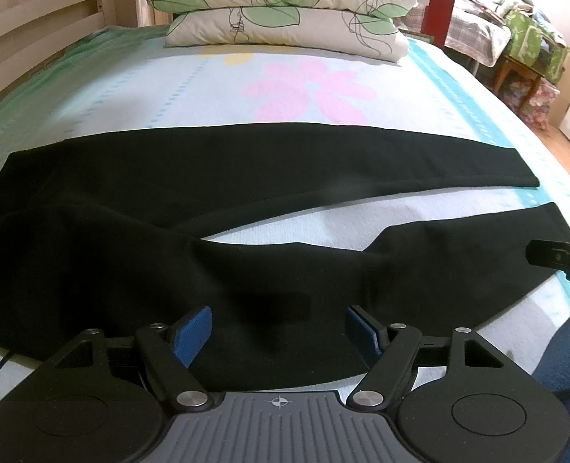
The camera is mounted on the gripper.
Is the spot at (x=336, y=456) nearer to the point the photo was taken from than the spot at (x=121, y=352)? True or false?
true
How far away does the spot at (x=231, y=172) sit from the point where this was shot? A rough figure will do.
about 29 centimeters
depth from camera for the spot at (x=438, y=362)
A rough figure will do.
about 9 centimeters
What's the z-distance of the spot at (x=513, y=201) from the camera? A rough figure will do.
about 33 centimeters
